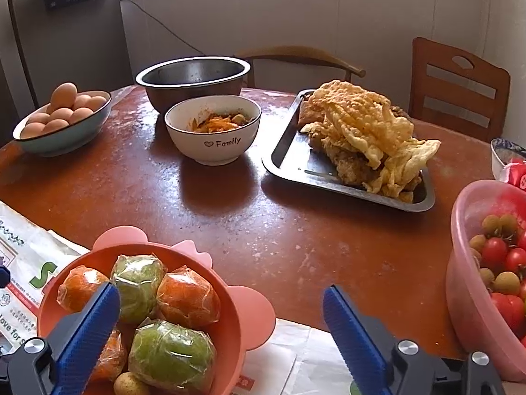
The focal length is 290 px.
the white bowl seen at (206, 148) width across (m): 0.10
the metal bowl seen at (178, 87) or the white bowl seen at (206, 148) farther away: metal bowl
